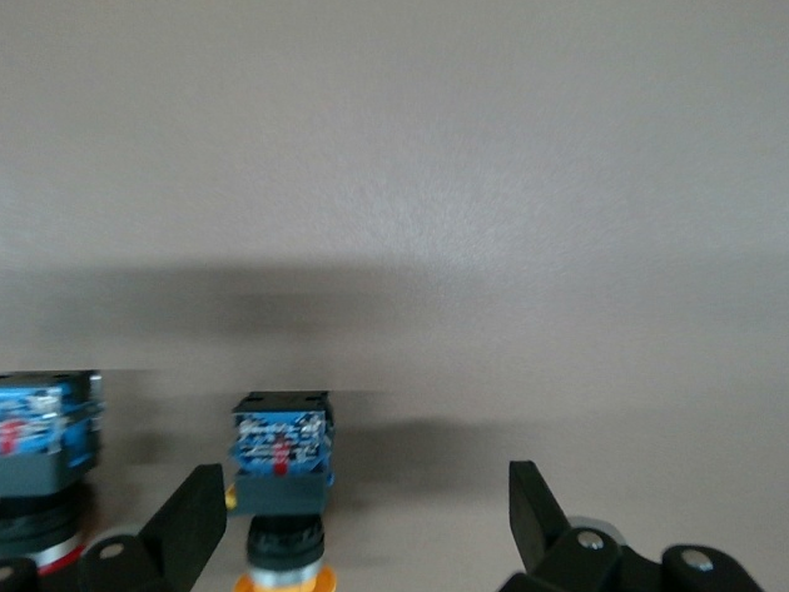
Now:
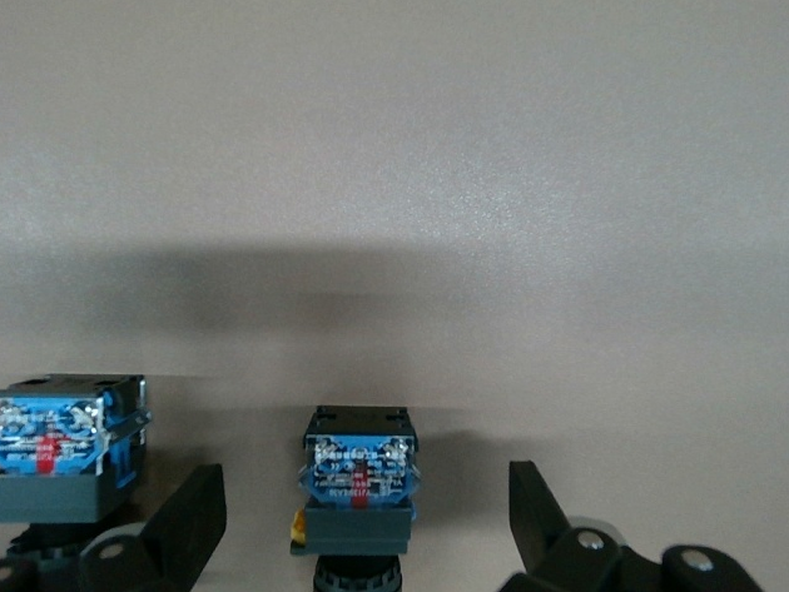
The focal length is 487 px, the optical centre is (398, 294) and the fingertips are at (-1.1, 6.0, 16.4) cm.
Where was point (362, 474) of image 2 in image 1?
[281, 444]
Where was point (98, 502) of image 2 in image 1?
[54, 478]
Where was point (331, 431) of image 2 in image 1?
[255, 409]
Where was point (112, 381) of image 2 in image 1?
[68, 374]
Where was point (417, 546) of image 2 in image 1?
[344, 511]
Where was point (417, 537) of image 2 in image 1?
[344, 504]
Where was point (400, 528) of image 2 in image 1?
[317, 490]
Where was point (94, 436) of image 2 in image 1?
[51, 420]
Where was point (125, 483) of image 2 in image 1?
[80, 462]
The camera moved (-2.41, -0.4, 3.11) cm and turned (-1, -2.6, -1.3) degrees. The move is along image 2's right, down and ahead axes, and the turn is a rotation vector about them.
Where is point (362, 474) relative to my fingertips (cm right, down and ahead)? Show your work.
In image 1: (281, 444)
Lens distortion: small
With the camera's turn undone = (281, 444) rotated by (1, 2.6, 1.3) degrees = (301, 431)
Shift in x = 301 - 362 = -61 px
Pixels from centre = 301 - 398 = -97 px
Depth = (focal length * move right - pixels from centre * move ahead) / shift = (487 * (-2.41) - (-97) * 3.11) / (-61) = (-1173.67 - (-301.67)) / (-61) = -872 / (-61) = 14.3 cm
Right of the camera = (x - centre x) * depth / focal length = (362 - 398) * 14.3 / 487 = -1.1 cm
Down from the camera = (y - centre y) * depth / focal length = (474 - 294) * 14.3 / 487 = 5.3 cm
Offset = (right, down, depth) - fingertips = (-1.1, 5.3, 14.3) - (-1.1, 6.0, 16.4) = (0.0, -0.7, -2.1) cm
Between the fingers? yes
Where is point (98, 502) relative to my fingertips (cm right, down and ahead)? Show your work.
In image 1: (54, 478)
Lens distortion: small
With the camera's turn undone = (54, 478) rotated by (1, 2.6, 1.3) degrees = (84, 456)
Shift in y = 456 - 502 = -46 px
Pixels from centre = 456 - 294 = 162 px
Depth = (focal length * move down - pixels from centre * move ahead) / shift = (487 * (-0.4) - 162 * 3.11) / (-46) = (-194.8 - 503.82) / (-46) = -698.62 / (-46) = 15.2 cm
Right of the camera: about -9.5 cm
Down from the camera: about 6.6 cm
Offset = (right, down, depth) - fingertips = (-9.5, 6.6, 15.2) - (-1.1, 6.0, 16.4) = (-8.4, 0.6, -1.2) cm
Between the fingers? no
